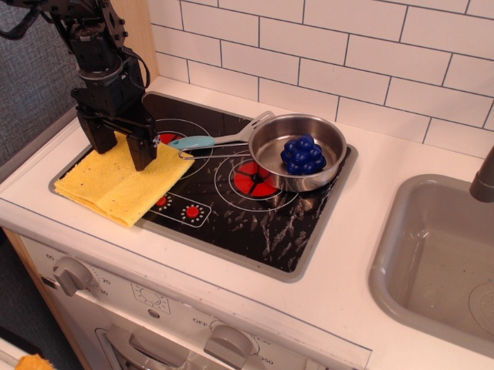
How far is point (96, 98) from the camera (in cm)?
43.6
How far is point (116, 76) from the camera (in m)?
0.424
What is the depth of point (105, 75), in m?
0.407
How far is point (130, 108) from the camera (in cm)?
44.8
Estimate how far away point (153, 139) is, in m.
0.447
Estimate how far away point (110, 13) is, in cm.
38.3
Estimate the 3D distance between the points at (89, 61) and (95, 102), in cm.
4.9
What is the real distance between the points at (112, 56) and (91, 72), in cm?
2.3
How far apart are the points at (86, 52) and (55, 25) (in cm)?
3.1
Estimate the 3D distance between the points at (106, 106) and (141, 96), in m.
0.038
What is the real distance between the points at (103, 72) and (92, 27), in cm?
3.8
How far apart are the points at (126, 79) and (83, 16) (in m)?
0.078
